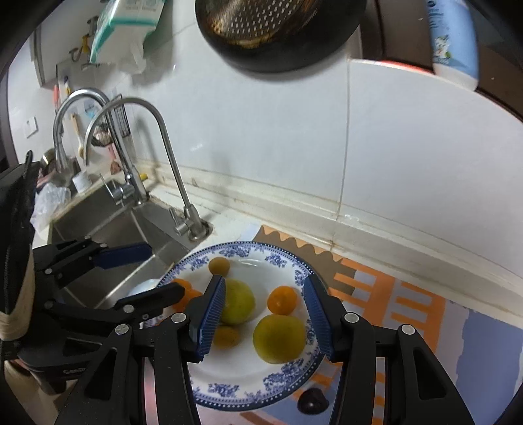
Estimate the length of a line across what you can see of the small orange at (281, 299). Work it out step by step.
Real size ≈ 3.3 cm
Edges: (268, 296), (298, 304)
Size in pixels = √((298 − 268)² + (304 − 296)²) = 31 px
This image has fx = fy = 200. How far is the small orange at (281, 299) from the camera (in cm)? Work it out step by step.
Distance from the camera = focal length × real size ÷ size in pixels = 200 × 3.3 ÷ 31 = 21.3 cm
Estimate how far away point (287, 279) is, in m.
0.238
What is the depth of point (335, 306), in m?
0.079
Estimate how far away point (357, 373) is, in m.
0.042
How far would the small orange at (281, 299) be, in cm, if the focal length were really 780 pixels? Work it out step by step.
Distance from the camera = focal length × real size ÷ size in pixels = 780 × 3.3 ÷ 31 = 83.0 cm
